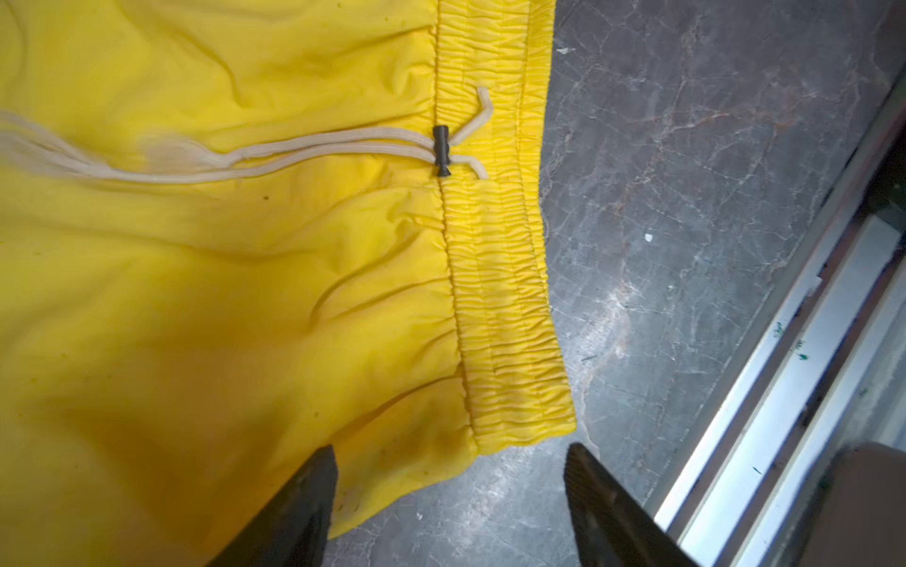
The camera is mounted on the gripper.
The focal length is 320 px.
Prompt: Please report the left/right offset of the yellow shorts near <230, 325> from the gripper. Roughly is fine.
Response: left 11 centimetres

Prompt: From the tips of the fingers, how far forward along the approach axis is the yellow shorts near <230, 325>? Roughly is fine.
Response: 8 centimetres

